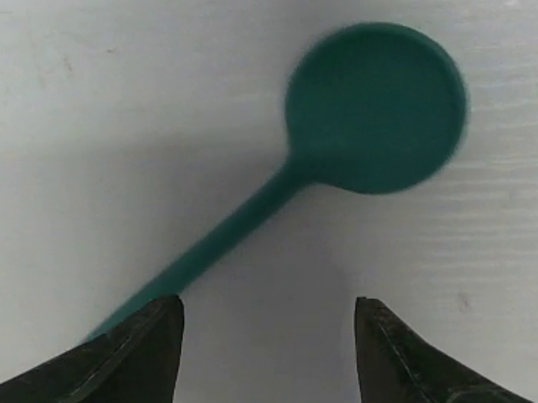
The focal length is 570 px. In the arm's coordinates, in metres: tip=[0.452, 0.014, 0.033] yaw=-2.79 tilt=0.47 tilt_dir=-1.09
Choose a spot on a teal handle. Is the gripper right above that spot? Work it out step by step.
Teal handle: pixel (286, 183)
Spot straight below the gripper: (272, 277)
Error right in the image: about 0.004 m
Error up in the image: about 0.028 m
Image right, in the arm's axes = (cos(yaw), sin(yaw)) = (cos(-2.79), sin(-2.79)) = (-0.939, -0.344)
Image up, in the arm's axes = (-sin(yaw), cos(yaw)) = (0.344, -0.939)
Move = error right * image right + error up * image up = 0.004 * (-0.939, -0.344) + 0.028 * (0.344, -0.939) = (0.006, -0.028) m
Target = tip + move = (0.452, 0.014) + (0.006, -0.028) = (0.458, -0.014) m
Distance to move = sqrt(0.006^2 + (-0.028)^2) = 0.029 m
Lined up (within 0.02 m)? 0.029 >= 0.02, so no
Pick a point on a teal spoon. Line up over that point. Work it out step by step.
Teal spoon: pixel (376, 103)
Spot straight below the gripper: (272, 277)
Error right in the image: about 0.026 m
Error up in the image: about 0.051 m
Image right, in the arm's axes = (cos(yaw), sin(yaw)) = (cos(-2.79), sin(-2.79)) = (-0.939, -0.344)
Image up, in the arm's axes = (-sin(yaw), cos(yaw)) = (0.344, -0.939)
Move = error right * image right + error up * image up = 0.026 * (-0.939, -0.344) + 0.051 * (0.344, -0.939) = (-0.007, -0.057) m
Target = tip + move = (0.452, 0.014) + (-0.007, -0.057) = (0.445, -0.043) m
Distance to move = sqrt((-0.007)^2 + (-0.057)^2) = 0.057 m
Lined up before the move (within 0.02 m)? 0.057 >= 0.02, so no
